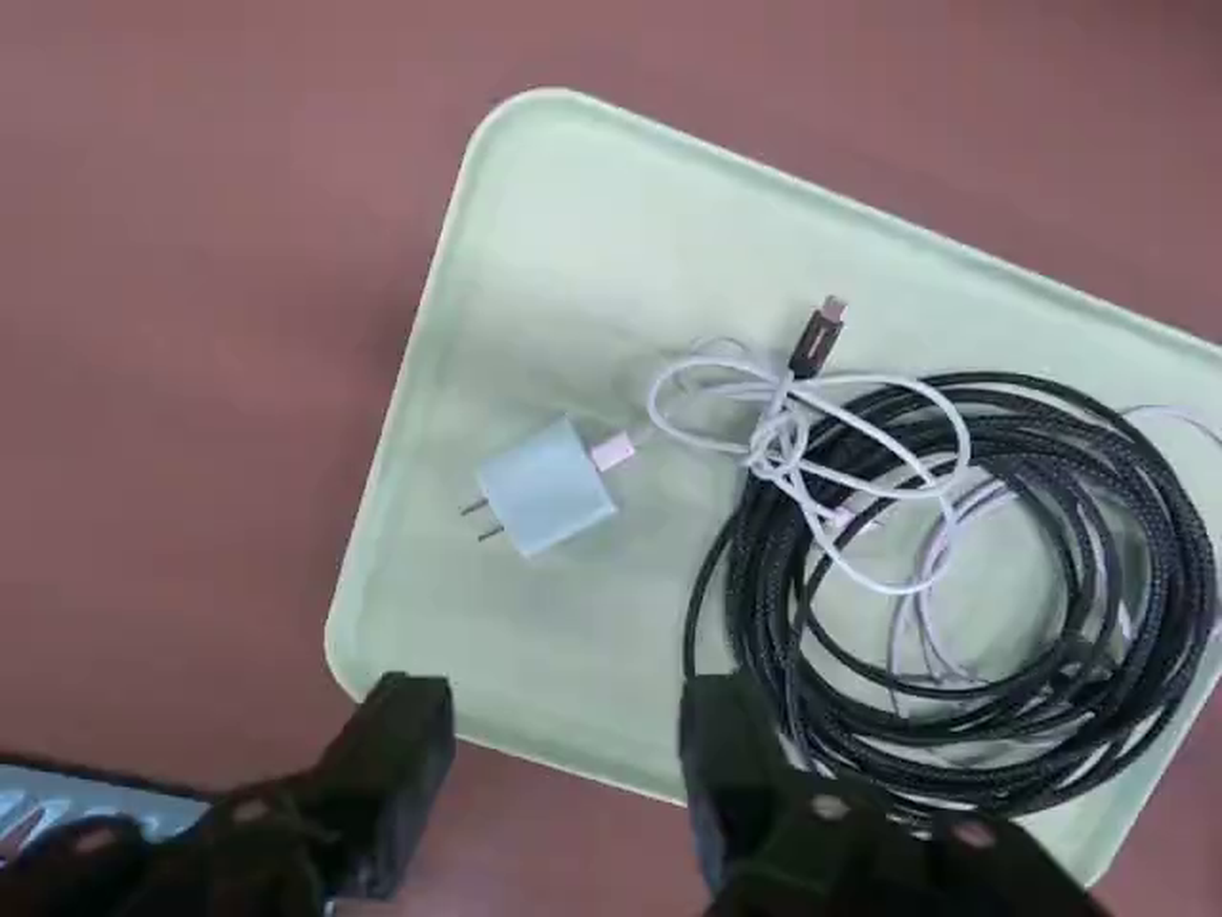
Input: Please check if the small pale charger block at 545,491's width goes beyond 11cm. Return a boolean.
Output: false
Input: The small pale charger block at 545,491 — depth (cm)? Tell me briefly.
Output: The small pale charger block at 545,491 lies at roughly 30.5cm from the camera.
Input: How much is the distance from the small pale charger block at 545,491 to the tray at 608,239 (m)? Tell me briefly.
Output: From the small pale charger block at 545,491 to the tray at 608,239 it is 0.105m.
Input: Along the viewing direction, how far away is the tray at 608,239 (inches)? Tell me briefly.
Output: The tray at 608,239 lies at roughly 11.6in from the camera.
